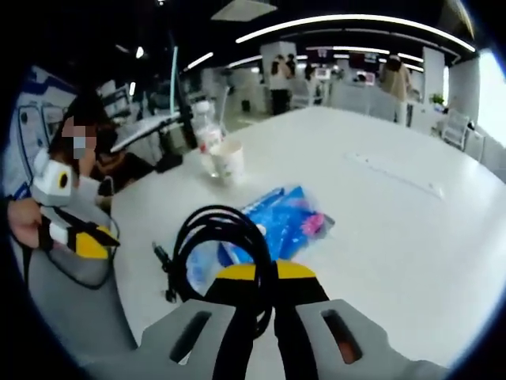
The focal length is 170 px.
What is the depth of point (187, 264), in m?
0.185
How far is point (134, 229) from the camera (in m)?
0.274
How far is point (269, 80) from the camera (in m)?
2.766
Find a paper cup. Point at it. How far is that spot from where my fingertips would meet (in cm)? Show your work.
Where the fingertips would meet: at (274, 254), depth: about 12.8 cm
Paper cup: at (227, 156), depth: about 30.0 cm
Forward = object depth - fingertip depth = 30.0 - 12.8 = 17.2 cm
Right of the fingertips: about -7.2 cm
Down from the fingertips: about -10.9 cm
Distance = sqrt(forward^2 + right^2 + down^2) = sqrt(17.2^2 + (-7.2)^2 + (-10.9)^2) = 21.6 cm
